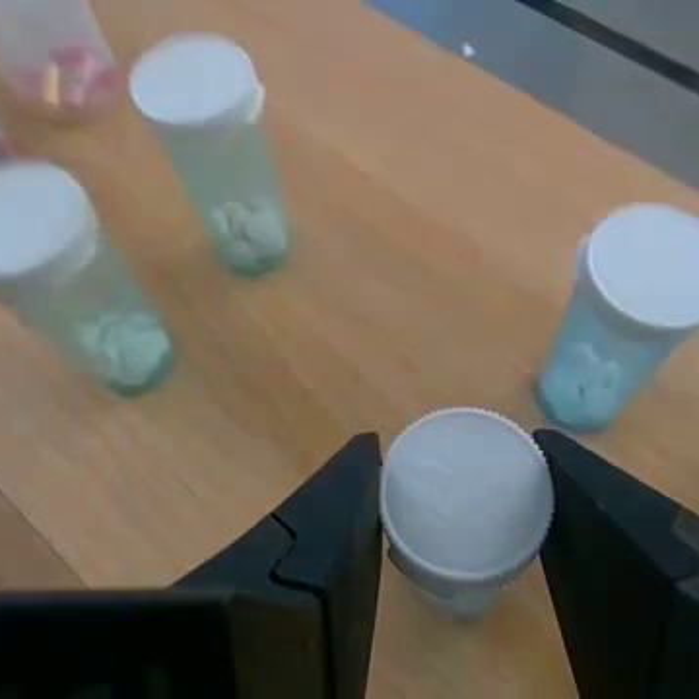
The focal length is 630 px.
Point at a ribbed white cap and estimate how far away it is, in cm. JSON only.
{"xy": [463, 499], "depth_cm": 9.2}
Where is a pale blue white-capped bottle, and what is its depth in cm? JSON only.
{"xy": [630, 319], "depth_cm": 10.6}
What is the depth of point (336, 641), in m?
0.067
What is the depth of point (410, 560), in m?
0.089
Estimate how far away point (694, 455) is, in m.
0.161
